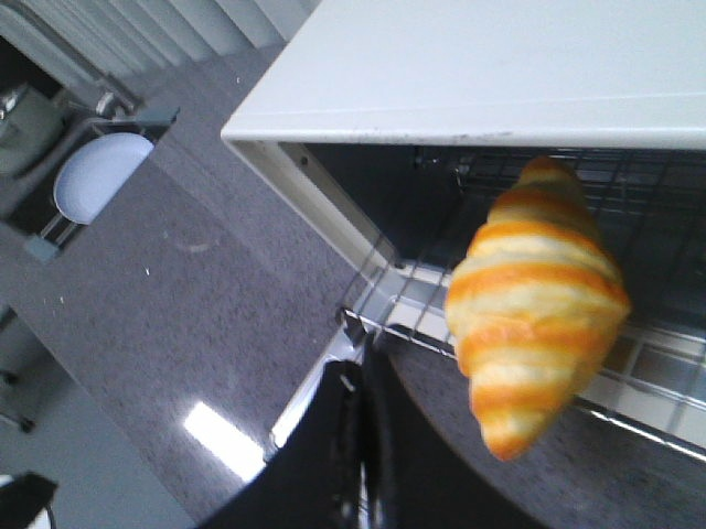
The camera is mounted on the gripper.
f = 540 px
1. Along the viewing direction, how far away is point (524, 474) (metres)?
0.30 m
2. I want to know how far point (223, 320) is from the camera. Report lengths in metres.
0.55 m
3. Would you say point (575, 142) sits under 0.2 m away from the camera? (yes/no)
yes
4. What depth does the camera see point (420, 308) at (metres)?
0.36 m
